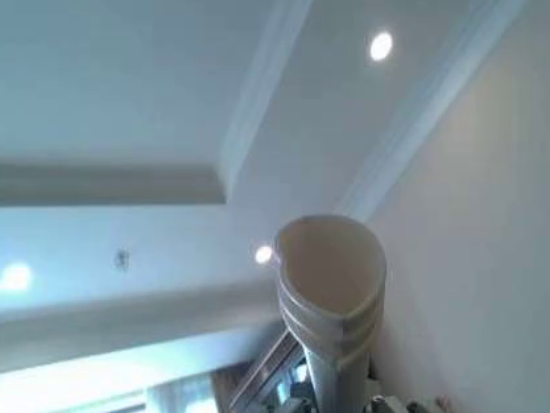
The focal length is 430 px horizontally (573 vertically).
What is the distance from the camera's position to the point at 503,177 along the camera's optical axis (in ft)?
7.209

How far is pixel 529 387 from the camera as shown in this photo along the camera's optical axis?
2.041m

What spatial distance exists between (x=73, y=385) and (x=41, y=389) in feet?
0.695

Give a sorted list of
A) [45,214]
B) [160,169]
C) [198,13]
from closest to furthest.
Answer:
[198,13] < [45,214] < [160,169]

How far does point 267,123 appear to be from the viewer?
2401 mm

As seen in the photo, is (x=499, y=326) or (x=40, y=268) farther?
(x=40, y=268)

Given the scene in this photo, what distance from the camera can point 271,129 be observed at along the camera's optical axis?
8.031ft

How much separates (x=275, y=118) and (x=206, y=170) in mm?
553

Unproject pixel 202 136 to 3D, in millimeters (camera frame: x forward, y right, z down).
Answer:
(2483, -400, -289)

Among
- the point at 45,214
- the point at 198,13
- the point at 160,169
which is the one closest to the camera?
the point at 198,13

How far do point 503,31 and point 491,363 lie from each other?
1334 millimetres

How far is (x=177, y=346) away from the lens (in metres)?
3.346

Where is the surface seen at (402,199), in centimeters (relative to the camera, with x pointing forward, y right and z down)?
(279.6, 85.1, -3.1)

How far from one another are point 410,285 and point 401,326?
228 mm

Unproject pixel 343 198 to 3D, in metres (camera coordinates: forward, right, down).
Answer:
(3.209, 0.522, -0.040)

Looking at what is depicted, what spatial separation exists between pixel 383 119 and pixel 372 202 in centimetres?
49.8

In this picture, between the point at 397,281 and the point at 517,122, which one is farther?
the point at 397,281

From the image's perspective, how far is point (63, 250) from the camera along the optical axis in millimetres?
2487

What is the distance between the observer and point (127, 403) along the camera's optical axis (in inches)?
161.94

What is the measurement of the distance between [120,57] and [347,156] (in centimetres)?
149.6

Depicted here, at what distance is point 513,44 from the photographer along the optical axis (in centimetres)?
216.7

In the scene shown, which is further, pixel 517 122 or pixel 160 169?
pixel 160 169

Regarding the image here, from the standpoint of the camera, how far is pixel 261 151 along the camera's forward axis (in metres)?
2.536
